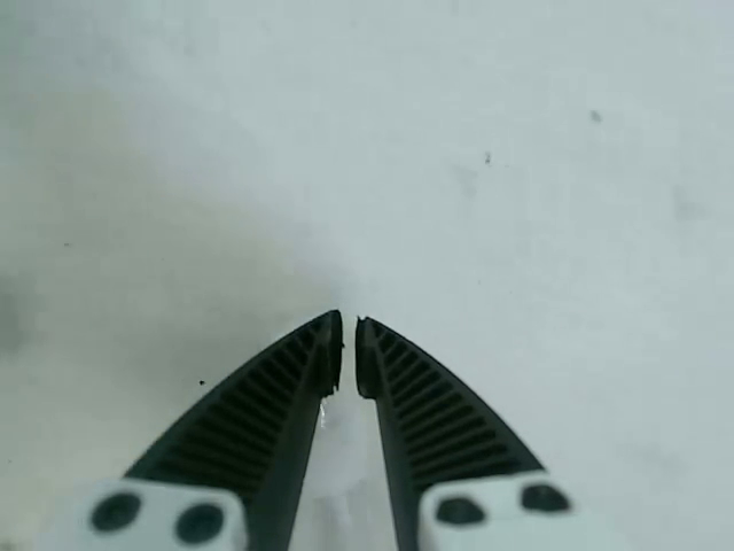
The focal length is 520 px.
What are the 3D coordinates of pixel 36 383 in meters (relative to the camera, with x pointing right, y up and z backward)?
(-0.092, -0.029, -0.140)

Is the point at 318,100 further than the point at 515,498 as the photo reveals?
Yes

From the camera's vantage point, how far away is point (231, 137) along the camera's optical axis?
4.80 inches

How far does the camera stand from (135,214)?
5.00 inches

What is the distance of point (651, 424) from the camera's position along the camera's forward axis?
0.14 m

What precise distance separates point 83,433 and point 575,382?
0.449ft

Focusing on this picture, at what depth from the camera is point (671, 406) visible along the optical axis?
14.4cm

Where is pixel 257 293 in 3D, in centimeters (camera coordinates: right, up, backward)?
(-3.1, -0.5, -13.3)

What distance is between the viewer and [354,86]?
11.9cm

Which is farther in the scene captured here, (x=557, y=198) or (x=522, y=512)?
(x=557, y=198)

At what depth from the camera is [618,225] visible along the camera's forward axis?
12.9cm

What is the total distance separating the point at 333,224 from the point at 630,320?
0.267 feet

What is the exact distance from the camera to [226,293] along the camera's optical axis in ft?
0.44

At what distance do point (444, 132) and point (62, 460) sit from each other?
0.14m

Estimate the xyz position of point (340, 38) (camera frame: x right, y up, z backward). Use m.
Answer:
(-0.008, 0.053, -0.116)

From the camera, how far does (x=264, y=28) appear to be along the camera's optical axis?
0.379ft

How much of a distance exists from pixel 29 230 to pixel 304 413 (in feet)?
0.27

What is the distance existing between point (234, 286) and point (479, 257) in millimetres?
63

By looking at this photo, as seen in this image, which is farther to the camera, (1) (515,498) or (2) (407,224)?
(2) (407,224)

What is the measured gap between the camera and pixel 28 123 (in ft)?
0.40

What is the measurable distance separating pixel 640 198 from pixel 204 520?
117 mm
